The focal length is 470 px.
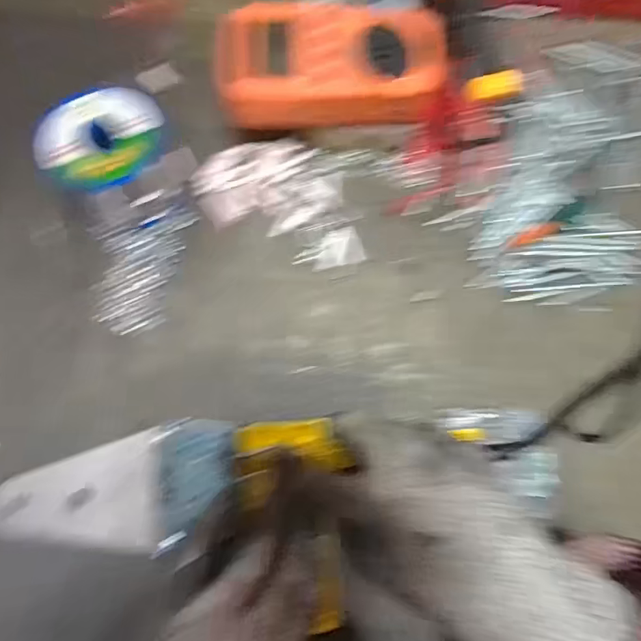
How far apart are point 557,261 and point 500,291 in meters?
0.047

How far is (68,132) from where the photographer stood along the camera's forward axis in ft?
0.892

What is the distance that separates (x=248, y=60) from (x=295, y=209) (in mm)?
97

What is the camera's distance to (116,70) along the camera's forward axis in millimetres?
457

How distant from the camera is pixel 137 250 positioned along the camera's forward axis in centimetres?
32.3

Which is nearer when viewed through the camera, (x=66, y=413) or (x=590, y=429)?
(x=66, y=413)

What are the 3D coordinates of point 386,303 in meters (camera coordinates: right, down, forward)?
(0.046, -0.012, 0.330)

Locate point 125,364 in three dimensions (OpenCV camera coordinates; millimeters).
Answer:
(-128, 28, 305)

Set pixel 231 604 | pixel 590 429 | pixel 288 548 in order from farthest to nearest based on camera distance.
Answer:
pixel 590 429 > pixel 288 548 > pixel 231 604

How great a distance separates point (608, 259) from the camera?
0.336m

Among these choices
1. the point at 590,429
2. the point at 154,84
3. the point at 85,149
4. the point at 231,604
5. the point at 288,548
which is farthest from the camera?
the point at 154,84

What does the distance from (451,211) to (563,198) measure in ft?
0.266

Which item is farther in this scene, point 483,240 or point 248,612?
point 483,240

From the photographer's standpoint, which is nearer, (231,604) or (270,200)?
(231,604)

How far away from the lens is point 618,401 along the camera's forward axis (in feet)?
1.064

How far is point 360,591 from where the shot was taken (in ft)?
0.928

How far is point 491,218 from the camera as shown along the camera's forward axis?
0.341 metres

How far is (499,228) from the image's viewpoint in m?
0.339

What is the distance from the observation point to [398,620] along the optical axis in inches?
11.00

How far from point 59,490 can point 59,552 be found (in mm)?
37

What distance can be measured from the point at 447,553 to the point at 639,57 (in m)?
0.408

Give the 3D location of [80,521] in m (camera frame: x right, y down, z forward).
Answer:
(-0.136, 0.114, 0.263)

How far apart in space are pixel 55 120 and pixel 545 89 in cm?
34.9
